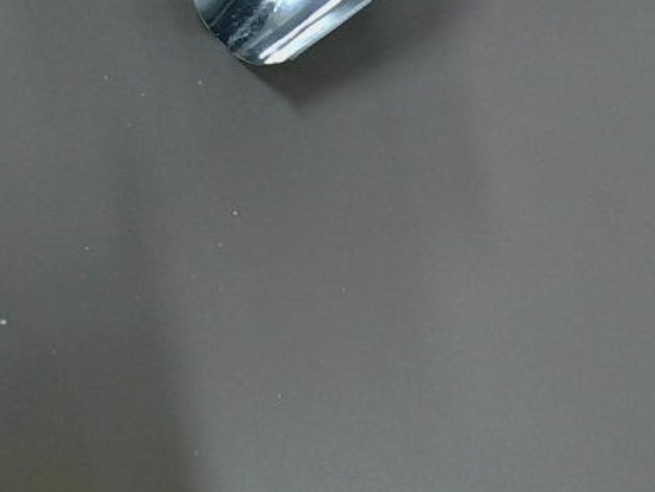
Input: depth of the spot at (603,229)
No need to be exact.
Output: 0.37 metres or so.
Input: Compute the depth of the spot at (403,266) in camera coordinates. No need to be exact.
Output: It's roughly 0.36 metres from the lens.
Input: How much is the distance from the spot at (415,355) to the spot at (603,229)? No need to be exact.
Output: Just about 0.11 metres.
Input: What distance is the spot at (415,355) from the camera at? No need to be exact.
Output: Around 0.36 metres.
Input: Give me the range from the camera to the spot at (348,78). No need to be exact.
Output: It's 0.36 metres away.
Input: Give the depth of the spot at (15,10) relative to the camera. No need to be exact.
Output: 0.36 metres, roughly.
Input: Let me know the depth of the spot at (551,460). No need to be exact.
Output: 0.36 metres.
